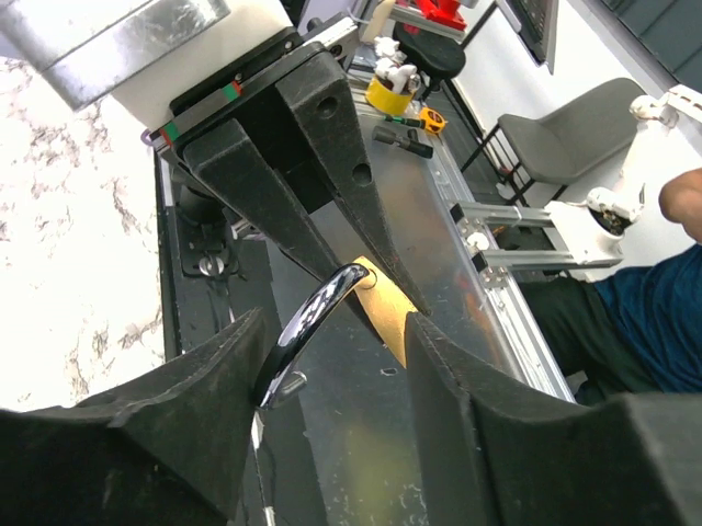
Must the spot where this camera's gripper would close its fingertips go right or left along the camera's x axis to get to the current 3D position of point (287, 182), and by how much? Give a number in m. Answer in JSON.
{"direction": "left", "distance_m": 0.021}

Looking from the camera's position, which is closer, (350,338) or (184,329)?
(184,329)

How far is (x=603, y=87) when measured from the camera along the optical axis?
197.5cm

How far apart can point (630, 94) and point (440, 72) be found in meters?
0.880

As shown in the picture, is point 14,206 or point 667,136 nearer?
point 14,206

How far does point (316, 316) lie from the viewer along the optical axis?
13.4 centimetres

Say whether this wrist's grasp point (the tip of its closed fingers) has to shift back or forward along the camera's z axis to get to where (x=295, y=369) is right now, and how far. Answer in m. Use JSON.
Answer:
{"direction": "forward", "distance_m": 0.371}

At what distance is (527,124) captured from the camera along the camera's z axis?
2.136 meters

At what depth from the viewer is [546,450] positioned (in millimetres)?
36

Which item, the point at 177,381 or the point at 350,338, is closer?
the point at 177,381

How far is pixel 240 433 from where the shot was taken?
0.082 meters

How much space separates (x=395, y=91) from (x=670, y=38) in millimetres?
1598

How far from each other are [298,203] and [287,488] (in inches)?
15.17

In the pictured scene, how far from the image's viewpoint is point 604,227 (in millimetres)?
867

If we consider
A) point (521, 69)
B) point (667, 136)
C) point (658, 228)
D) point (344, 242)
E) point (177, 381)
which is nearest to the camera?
point (177, 381)

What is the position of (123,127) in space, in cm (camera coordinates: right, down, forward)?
(-32.9, -20.1, 60.7)

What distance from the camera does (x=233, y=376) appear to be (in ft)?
0.292

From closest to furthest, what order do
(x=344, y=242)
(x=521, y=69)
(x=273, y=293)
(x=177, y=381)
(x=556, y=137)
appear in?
(x=177, y=381)
(x=273, y=293)
(x=344, y=242)
(x=556, y=137)
(x=521, y=69)

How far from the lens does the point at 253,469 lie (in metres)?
0.094

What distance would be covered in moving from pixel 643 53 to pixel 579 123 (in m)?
0.357

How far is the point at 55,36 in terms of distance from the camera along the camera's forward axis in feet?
0.276

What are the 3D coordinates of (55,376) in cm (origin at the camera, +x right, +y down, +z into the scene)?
(-29.1, 10.6, 41.5)

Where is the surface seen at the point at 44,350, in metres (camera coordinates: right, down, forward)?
(-0.308, 0.081, 0.422)

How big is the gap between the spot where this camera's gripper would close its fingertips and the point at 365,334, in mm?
454

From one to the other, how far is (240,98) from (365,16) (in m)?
0.656

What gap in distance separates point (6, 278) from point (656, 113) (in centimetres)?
112.0

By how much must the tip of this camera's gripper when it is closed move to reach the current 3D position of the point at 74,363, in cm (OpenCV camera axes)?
(-27.5, 7.7, 27.8)
